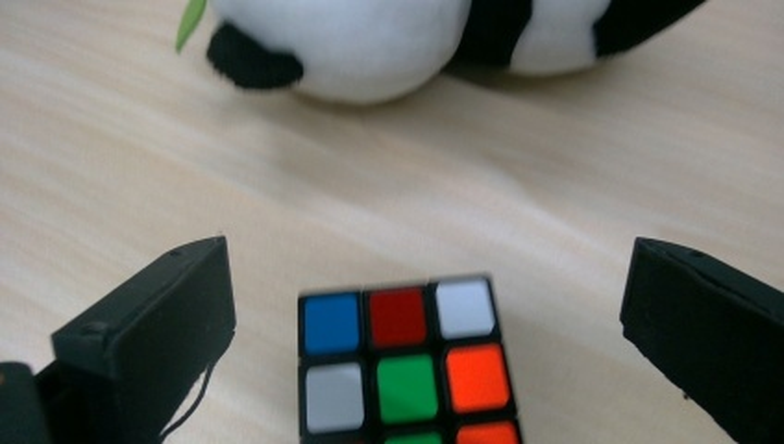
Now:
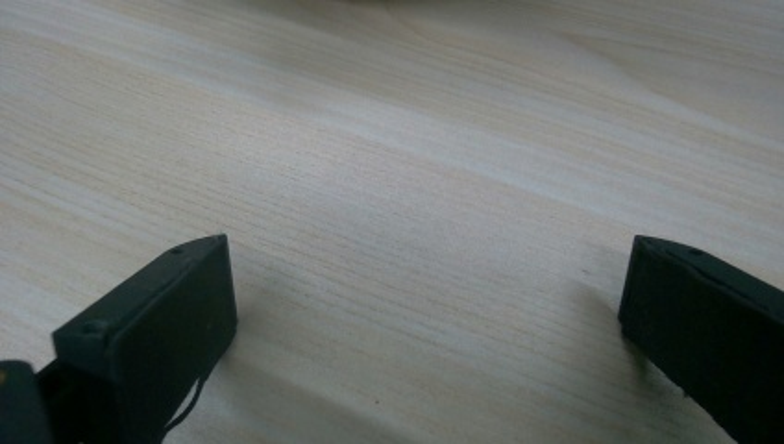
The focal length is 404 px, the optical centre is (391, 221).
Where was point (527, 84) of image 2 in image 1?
[453, 194]
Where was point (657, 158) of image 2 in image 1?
[530, 258]
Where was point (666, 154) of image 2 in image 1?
[537, 255]
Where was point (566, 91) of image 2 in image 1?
[479, 202]
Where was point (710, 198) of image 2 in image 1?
[558, 290]
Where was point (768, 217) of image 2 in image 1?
[591, 306]
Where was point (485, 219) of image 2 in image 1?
hidden
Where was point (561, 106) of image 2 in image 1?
[473, 214]
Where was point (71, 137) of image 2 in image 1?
[141, 221]
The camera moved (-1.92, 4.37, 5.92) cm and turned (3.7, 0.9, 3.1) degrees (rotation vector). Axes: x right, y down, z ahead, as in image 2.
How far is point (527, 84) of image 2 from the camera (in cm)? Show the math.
Same point in image 1: (453, 194)
Lens distortion: small
Without the rotation = (453, 194) rotated by (-3.7, -0.9, -3.1) degrees = (446, 217)
Parallax in y = 217 - 84 = 133 px
Pixels from centre = 217 - 221 = -4 px
Depth = (focal length * move down - pixels from centre * move ahead) / parallax = (404 * 4.37 - (-4) * 5.92) / 133 = (1765.48 - (-23.68)) / 133 = 1789.16 / 133 = 13.5 cm
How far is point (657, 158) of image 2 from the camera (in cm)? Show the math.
Same point in image 1: (530, 258)
Lens distortion: small
Without the rotation = (530, 258) rotated by (-3.7, -0.9, -3.1) degrees = (526, 277)
Parallax in x = 526 - 657 = -131 px
Pixels from centre = 526 - 391 = 135 px
Depth = (focal length * move right - pixels from centre * move ahead) / parallax = (404 * (-1.92) - 135 * 5.92) / (-131) = (-775.68 - 799.2) / (-131) = -1574.88 / (-131) = 12.0 cm
